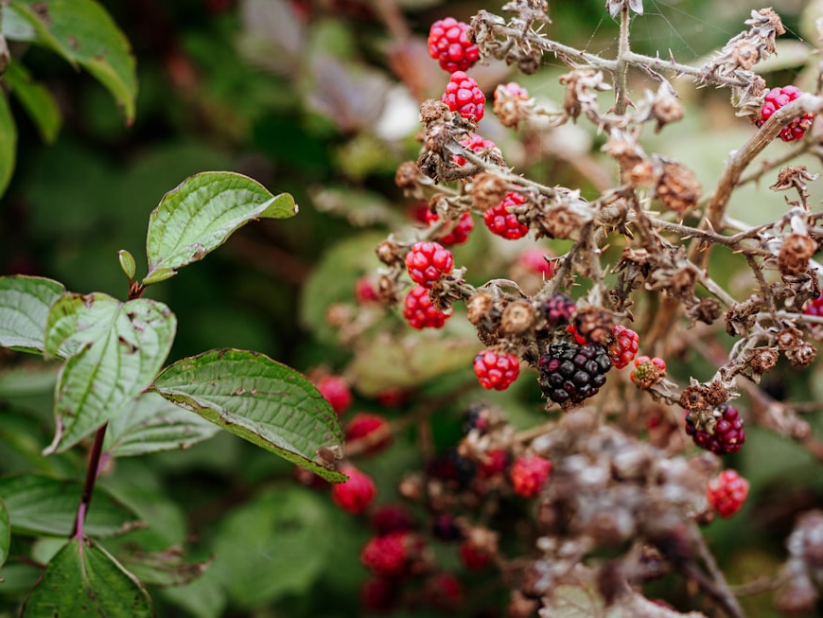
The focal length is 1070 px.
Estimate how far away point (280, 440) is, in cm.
27.6
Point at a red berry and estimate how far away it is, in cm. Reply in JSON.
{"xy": [779, 103], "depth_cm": 28.1}
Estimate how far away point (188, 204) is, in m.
0.283
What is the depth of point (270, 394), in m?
0.283
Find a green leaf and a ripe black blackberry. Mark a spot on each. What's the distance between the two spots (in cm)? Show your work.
Green leaf: pixel (257, 404), depth ≈ 28.1 cm
Ripe black blackberry: pixel (572, 372), depth ≈ 26.9 cm
Gap across the image ≈ 8.0 cm
Depth gap = 28.1 - 26.9 = 1.2 cm
Total distance = √(gap across the image² + depth gap²) = √(8.0² + 1.2²) = 8.1 cm
